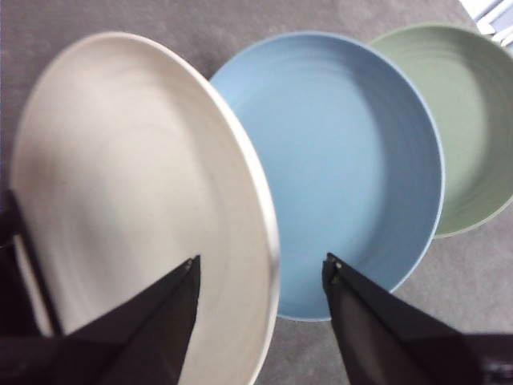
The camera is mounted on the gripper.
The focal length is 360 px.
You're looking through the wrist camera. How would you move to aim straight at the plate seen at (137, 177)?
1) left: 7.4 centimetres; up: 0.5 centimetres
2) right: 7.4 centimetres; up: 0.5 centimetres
1
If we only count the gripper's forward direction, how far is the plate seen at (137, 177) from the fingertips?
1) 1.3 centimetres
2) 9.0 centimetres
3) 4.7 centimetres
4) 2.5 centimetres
2
